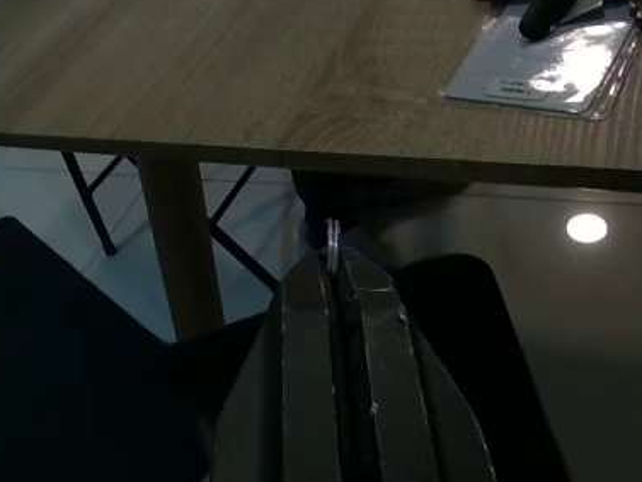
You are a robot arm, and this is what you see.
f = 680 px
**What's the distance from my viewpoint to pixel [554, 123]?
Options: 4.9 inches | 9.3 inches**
9.3 inches

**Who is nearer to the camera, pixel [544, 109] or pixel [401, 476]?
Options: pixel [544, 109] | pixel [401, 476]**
pixel [401, 476]

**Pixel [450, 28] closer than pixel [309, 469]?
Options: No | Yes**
No

